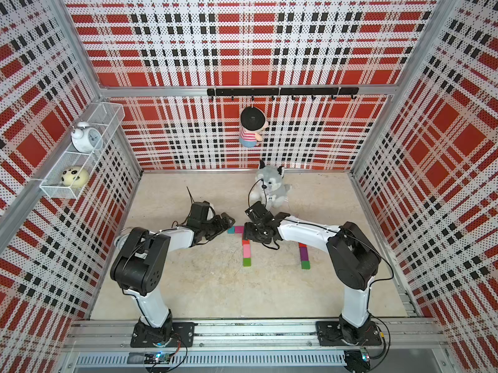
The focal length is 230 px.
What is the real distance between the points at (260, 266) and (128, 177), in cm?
81.4
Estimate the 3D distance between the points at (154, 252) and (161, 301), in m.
0.203
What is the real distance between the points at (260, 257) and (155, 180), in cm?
69.1
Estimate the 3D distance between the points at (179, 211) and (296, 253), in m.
0.563
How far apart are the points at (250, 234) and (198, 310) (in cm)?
32.3
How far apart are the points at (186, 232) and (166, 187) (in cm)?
56.5
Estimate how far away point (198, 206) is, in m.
0.781
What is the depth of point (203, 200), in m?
1.114
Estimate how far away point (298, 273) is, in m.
0.886
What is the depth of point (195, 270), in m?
0.896
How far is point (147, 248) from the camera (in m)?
0.548
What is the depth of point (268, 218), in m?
0.751
